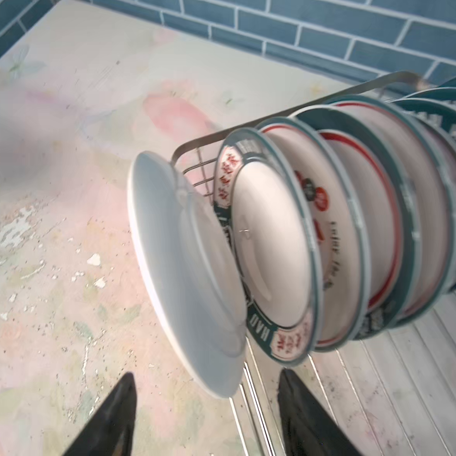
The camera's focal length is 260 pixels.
Lining up the fingers on the white plate at (184, 255) means moving them 1.1 cm to the left and 0.4 cm up.
To line the gripper up with the dish rack at (454, 384), it needs to move 28.2 cm to the right.
